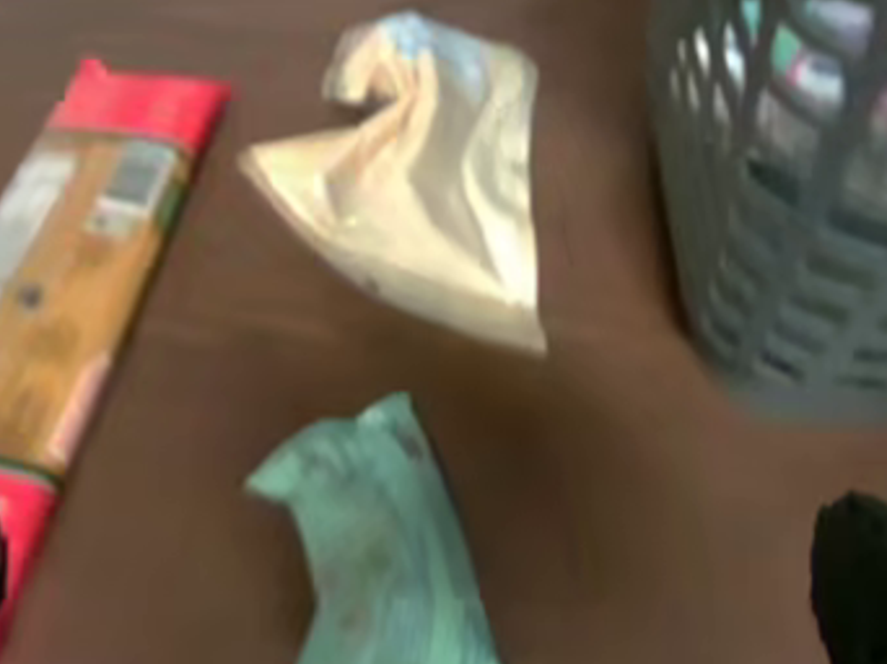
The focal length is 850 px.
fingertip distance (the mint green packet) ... 199 millimeters
